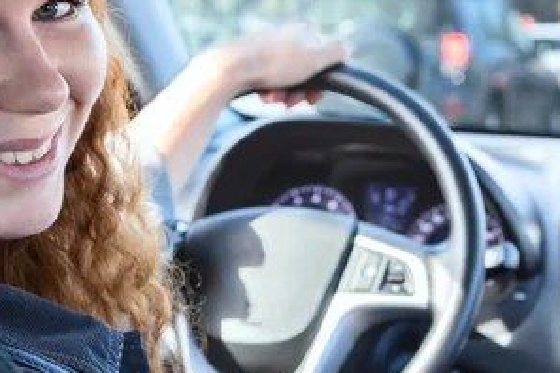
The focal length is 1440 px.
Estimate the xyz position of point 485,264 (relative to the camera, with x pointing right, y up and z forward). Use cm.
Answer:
(42, -16, 296)

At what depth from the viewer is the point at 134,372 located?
1645mm

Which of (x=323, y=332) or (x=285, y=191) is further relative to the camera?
(x=285, y=191)

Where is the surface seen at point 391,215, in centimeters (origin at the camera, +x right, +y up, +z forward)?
(27, -7, 352)

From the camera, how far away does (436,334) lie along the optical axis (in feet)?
8.76

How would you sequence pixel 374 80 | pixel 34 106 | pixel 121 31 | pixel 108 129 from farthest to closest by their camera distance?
pixel 121 31 > pixel 374 80 > pixel 108 129 > pixel 34 106

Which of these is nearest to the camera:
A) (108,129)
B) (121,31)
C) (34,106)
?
(34,106)

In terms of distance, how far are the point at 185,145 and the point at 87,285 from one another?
0.75 m

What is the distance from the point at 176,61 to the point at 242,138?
24 cm

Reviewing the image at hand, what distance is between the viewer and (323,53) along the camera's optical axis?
266 centimetres

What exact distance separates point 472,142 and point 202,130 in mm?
1030

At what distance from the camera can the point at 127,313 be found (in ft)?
7.05

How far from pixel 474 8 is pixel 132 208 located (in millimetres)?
11860

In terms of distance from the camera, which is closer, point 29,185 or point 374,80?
point 29,185

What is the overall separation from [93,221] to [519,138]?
1.81 metres

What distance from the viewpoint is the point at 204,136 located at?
278 cm

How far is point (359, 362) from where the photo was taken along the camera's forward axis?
294cm

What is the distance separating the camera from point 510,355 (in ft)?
10.9

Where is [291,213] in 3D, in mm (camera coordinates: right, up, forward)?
(23, -54, 2869)

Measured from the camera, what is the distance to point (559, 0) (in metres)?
36.8

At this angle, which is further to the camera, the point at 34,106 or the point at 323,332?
the point at 323,332

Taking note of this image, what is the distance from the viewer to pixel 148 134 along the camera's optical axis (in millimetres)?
2729

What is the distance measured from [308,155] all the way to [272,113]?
0.14 meters
